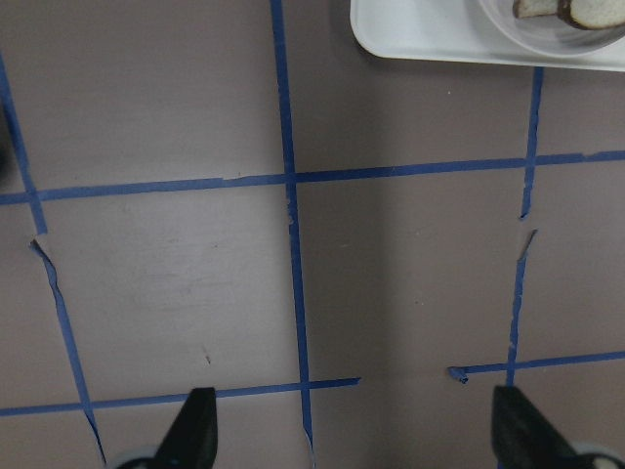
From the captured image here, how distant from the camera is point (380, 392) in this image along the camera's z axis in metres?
0.526

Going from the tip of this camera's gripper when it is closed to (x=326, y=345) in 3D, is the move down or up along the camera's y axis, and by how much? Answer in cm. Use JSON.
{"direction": "down", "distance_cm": 6.3}

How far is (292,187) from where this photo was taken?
17.44 inches

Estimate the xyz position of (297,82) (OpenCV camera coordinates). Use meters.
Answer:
(-0.016, -0.140, 0.413)

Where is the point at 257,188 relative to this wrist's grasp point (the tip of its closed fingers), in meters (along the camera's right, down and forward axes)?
(-0.069, -0.104, 0.280)

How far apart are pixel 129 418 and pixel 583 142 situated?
0.567 meters

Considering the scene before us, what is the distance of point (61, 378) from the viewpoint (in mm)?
488

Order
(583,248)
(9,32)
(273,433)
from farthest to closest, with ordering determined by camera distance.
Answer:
(273,433) > (583,248) > (9,32)

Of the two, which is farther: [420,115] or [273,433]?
[273,433]

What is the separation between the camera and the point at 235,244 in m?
0.457

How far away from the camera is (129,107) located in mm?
408

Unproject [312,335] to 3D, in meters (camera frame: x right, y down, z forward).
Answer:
(-0.002, 0.109, 0.497)

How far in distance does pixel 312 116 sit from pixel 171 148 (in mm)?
135

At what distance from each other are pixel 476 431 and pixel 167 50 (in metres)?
0.542

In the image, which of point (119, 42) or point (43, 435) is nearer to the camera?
point (119, 42)

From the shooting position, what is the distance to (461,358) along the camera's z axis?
0.519 m

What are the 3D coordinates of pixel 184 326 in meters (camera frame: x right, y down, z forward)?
(-0.139, 0.096, 0.481)

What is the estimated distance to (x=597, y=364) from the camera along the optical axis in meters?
0.538

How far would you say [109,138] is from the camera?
0.415m

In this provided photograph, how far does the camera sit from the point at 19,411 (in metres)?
0.496

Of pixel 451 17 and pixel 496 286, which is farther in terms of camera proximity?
pixel 496 286

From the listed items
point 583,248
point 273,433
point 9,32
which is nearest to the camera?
point 9,32

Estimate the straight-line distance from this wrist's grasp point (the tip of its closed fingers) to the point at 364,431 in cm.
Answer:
42.3

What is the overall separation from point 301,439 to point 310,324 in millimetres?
153

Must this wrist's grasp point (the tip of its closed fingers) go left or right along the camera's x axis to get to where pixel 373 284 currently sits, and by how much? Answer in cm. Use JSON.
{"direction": "right", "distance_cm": 5.0}

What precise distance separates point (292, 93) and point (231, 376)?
0.309m

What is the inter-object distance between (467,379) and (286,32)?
0.421 metres
